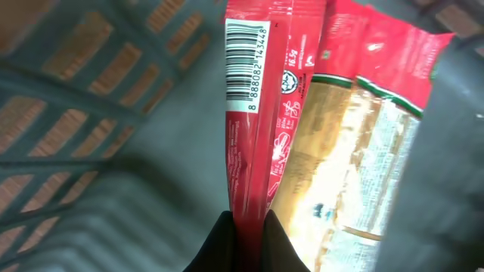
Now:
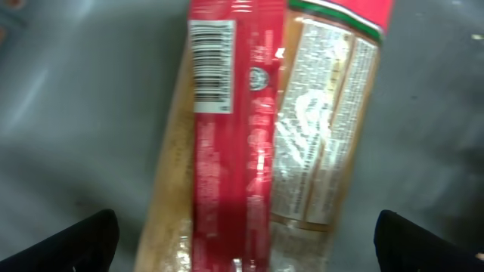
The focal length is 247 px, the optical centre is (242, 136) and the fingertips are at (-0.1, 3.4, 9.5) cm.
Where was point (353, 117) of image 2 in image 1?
[402, 166]
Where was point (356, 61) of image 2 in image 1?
[408, 131]
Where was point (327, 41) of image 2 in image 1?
[392, 120]
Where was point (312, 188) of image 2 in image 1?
[376, 211]
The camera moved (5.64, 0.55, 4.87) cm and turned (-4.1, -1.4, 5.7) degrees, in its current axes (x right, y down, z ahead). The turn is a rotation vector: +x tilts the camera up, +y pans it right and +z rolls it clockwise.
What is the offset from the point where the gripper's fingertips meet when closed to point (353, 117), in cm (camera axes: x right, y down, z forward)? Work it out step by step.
Same point in image 1: (402, 166)
Lens distortion: small
Corrected for the turn = (402, 166) rotated by (4.1, 1.4, -5.7) degrees = (411, 132)
Shift in x = 411 − 353 = 58 px
Pixels from centre = 411 − 242 = 169 px
Depth = (focal length × move right − pixels from centre × move ahead) / shift = (247 × 5.64 − 169 × 4.87) / 58 = (1393.08 − 823.03) / 58 = 570.05 / 58 = 9.8 cm
Right of the camera = (x − centre x) × depth / focal length = (353 − 242) × 9.8 / 247 = 4.4 cm
Down from the camera = (y − centre y) × depth / focal length = (117 − 136) × 9.8 / 247 = -0.8 cm
From the fingertips = (right, down, depth) − fingertips = (4.4, -0.8, 9.8) − (-0.1, 3.4, 9.5) = (4.5, -4.2, 0.3) cm
Would the fingertips close on that exact spot? no
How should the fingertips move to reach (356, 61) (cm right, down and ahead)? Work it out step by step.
Same point in image 1: (408, 131)
Lens distortion: small
Corrected for the turn = (408, 131) rotated by (4.1, 1.4, -5.7) degrees = (416, 96)
Shift in x = 416 − 356 = 60 px
Pixels from centre = 416 − 242 = 174 px
Depth = (focal length × move right − pixels from centre × move ahead) / shift = (247 × 5.64 − 174 × 4.87) / 60 = (1393.08 − 847.38) / 60 = 545.7 / 60 = 9.1 cm
Right of the camera = (x − centre x) × depth / focal length = (356 − 242) × 9.1 / 247 = 4.2 cm
Down from the camera = (y − centre y) × depth / focal length = (61 − 136) × 9.1 / 247 = -2.8 cm
From the fingertips = (right, down, depth) − fingertips = (4.2, -2.8, 9.1) − (-0.1, 3.4, 9.5) = (4.3, -6.2, -0.4) cm
Would the fingertips close on that exact spot? no
